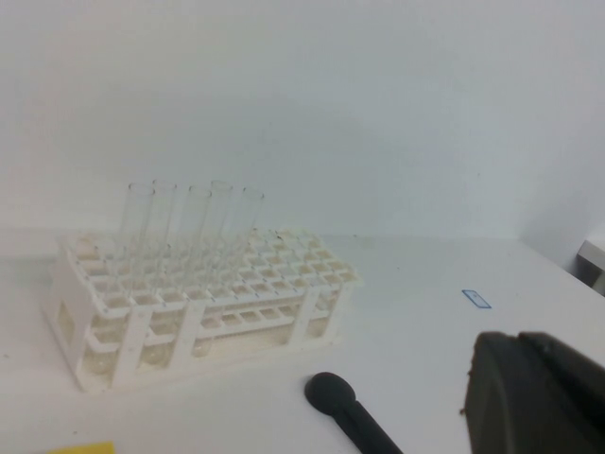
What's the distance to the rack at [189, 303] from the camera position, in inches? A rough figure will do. 16
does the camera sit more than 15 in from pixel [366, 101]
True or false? True.
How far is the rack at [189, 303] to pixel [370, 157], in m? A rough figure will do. 0.39
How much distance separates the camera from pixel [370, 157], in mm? 733
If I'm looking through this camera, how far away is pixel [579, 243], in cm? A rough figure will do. 105
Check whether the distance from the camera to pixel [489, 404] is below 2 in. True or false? False.
